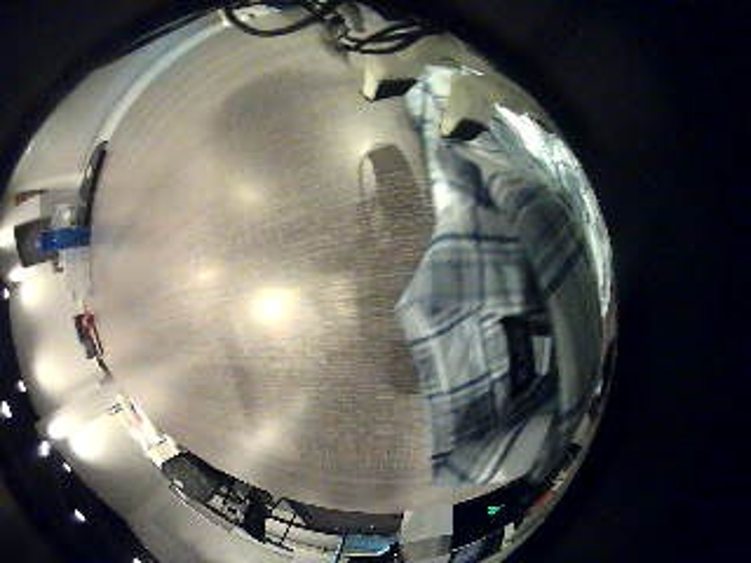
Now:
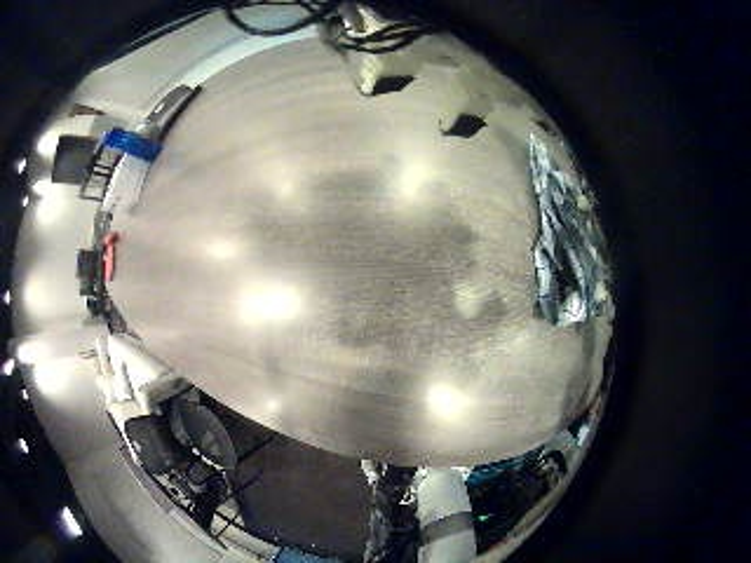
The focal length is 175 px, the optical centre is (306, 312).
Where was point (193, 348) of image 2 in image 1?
[165, 420]
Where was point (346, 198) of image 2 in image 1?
[176, 295]
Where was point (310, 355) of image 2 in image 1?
[223, 438]
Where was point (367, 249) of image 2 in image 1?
[210, 355]
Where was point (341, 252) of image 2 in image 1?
[195, 358]
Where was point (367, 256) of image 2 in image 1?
[213, 363]
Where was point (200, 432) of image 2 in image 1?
hidden
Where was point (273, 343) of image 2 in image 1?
[199, 426]
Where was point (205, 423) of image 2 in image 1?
hidden
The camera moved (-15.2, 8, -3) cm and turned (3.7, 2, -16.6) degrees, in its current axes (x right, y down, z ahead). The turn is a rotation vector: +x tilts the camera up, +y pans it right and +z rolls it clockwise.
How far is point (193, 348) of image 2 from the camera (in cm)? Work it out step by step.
Same point in image 1: (165, 420)
Lens distortion: too large to triangulate
Depth ≈ 25.9 cm
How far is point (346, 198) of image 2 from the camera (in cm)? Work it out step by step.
Same point in image 1: (176, 295)
Lens distortion: too large to triangulate
Depth ≈ 16.0 cm
